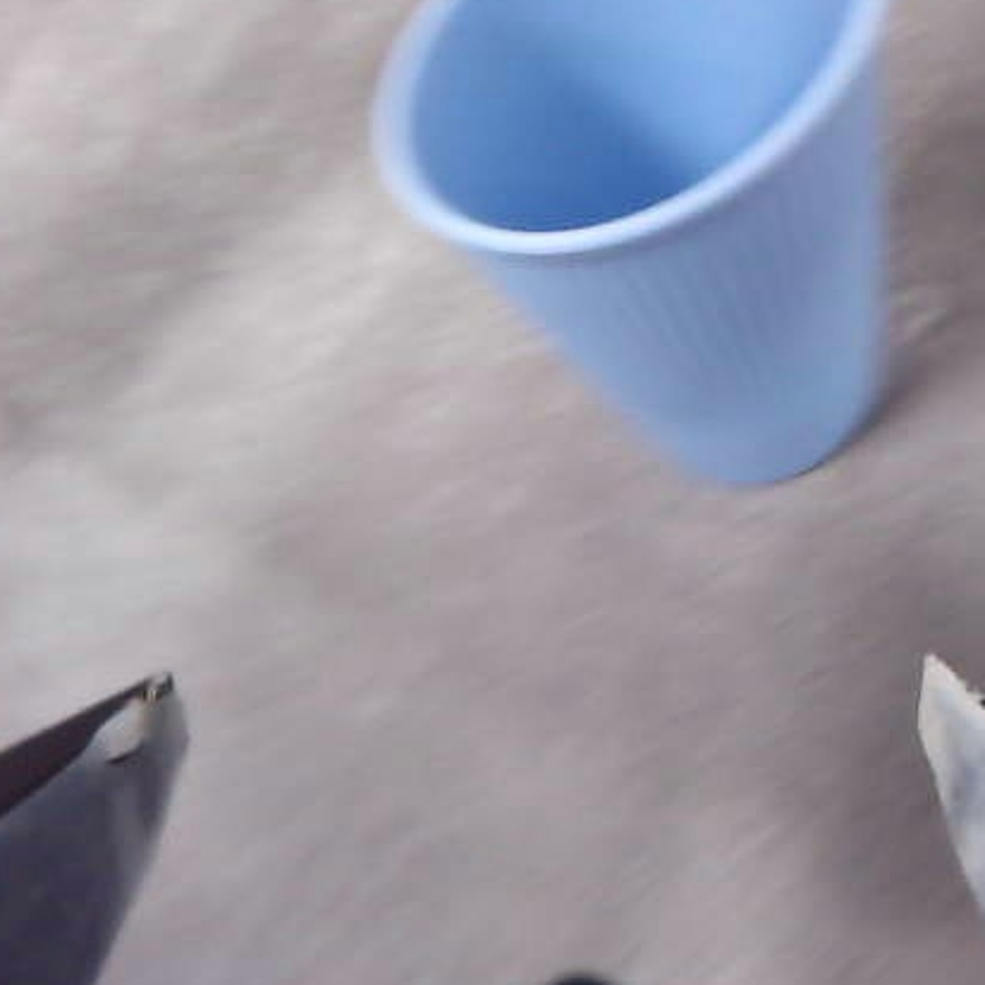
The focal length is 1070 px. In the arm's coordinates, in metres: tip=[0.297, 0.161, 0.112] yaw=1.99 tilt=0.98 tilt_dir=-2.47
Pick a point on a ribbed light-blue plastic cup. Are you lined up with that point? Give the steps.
Ribbed light-blue plastic cup: pixel (627, 111)
Going straight down, the gripper lands at: (727, 882)
Error right in the picture ≈ 0.006 m (measured in the arm's xy plane; from this camera angle, the point appears left of the landing spot)
Error up in the picture ≈ 0.133 m
Picture right, in the arm's axes = (cos(yaw), sin(yaw)) = (cos(1.99), sin(1.99)) = (-0.407, 0.913)
Picture up, in the arm's axes = (-sin(yaw), cos(yaw)) = (-0.913, -0.407)
Move = error right × picture right + error up × picture up = 0.006 × (-0.407, 0.913) + 0.133 × (-0.913, -0.407) = (-0.124, -0.049) m
Target = tip + move = (0.297, 0.161) + (-0.124, -0.049) = (0.173, 0.112) m
Distance to move = √((-0.124)² + (-0.049)²) = 0.133 m
Lined up (within 0.02 m)? 0.133 ≥ 0.02, so no
